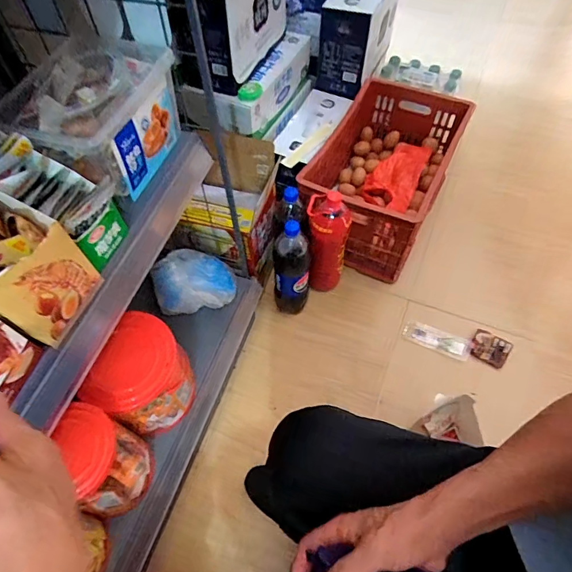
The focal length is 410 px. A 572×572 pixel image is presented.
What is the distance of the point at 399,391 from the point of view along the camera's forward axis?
933 millimetres

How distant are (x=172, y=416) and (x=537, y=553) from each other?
0.538m

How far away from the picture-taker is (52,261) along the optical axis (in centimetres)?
38.4

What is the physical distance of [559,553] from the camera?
36.3 cm

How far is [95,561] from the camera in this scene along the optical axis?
0.577m

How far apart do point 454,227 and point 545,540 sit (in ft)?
3.067

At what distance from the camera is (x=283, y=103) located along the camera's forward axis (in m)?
1.059

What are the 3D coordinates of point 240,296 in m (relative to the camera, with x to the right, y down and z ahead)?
(-0.099, 0.024, 0.871)

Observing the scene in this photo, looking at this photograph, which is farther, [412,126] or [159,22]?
[412,126]

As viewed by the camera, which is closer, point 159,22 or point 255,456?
point 159,22

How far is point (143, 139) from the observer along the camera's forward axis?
523mm

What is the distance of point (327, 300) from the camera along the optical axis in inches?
42.69

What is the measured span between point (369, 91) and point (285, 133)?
278 millimetres

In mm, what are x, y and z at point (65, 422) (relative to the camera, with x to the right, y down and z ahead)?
(-306, 189, 544)

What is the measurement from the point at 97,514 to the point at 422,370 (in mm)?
731

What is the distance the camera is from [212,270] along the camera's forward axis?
88.2 centimetres

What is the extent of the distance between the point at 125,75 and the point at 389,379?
793mm

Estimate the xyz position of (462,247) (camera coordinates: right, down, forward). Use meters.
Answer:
(0.489, -0.105, 1.167)

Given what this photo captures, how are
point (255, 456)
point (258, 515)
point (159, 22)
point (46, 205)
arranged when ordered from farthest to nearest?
point (255, 456) > point (258, 515) > point (159, 22) > point (46, 205)

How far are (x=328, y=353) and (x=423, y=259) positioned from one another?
0.389 meters

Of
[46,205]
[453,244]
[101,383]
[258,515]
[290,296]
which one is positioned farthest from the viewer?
[453,244]

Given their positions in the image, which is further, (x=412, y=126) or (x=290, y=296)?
(x=412, y=126)

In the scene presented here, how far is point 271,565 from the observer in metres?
0.739
